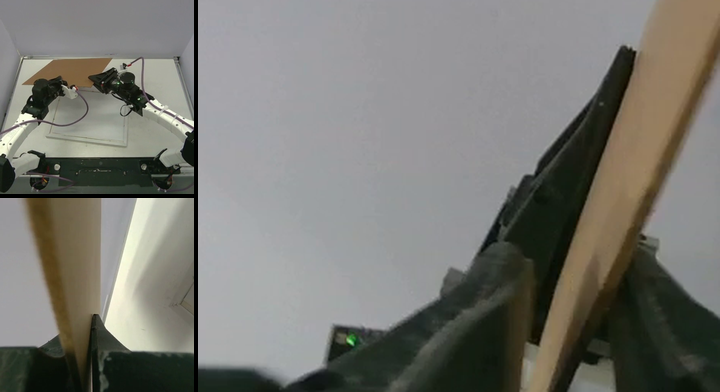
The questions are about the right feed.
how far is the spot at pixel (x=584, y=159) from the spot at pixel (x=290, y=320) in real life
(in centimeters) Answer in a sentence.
The actual distance between the spot at pixel (x=290, y=320) and the spot at pixel (x=584, y=159) is close to 49.7 centimeters.
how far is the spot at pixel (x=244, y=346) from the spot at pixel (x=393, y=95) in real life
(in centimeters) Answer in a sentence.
The actual distance between the spot at pixel (x=393, y=95) and the spot at pixel (x=244, y=346) is close to 28.8 centimeters.
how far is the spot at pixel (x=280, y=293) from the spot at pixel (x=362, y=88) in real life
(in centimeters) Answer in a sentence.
The actual distance between the spot at pixel (x=362, y=88) and the spot at pixel (x=280, y=293) is close to 21.8 centimeters.
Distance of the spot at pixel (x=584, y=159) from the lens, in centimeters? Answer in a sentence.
From the lens, the spot at pixel (x=584, y=159) is about 27.8 centimeters away.
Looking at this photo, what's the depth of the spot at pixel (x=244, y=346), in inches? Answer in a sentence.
The z-distance from the camera to the spot at pixel (x=244, y=346) is 27.8 inches.
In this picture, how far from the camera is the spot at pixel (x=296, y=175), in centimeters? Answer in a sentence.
The distance between the lens and the spot at pixel (x=296, y=175) is 68.6 centimeters.
